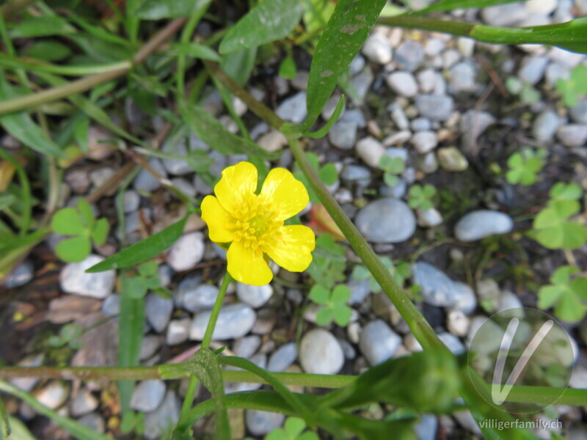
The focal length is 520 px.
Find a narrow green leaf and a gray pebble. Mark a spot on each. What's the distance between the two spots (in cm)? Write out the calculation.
Narrow green leaf: pixel (128, 338), depth ≈ 12.0 cm
Gray pebble: pixel (224, 323), depth ≈ 12.4 cm
Gap across the image ≈ 2.2 cm
Depth gap = 12.4 − 12.0 = 0.4 cm
Distance = √(gap across the image² + depth gap²) = √(2.2² + 0.4²) = 2.2 cm
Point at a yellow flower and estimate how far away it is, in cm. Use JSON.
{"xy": [258, 222], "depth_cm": 9.1}
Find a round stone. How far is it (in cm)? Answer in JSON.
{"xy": [386, 221], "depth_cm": 13.5}
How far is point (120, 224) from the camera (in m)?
0.130
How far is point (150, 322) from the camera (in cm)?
12.8
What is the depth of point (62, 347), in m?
0.124
